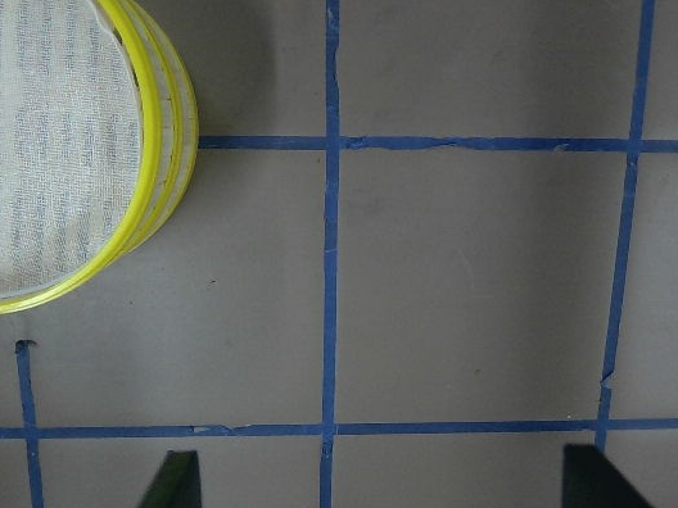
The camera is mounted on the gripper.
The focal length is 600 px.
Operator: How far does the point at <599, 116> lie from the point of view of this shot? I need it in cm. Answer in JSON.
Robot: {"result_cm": 46.2}
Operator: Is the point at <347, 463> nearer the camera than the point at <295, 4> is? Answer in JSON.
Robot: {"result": false}
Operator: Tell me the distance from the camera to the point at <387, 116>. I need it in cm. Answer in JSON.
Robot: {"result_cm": 45.2}
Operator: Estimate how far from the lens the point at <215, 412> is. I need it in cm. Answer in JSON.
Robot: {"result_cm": 49.4}
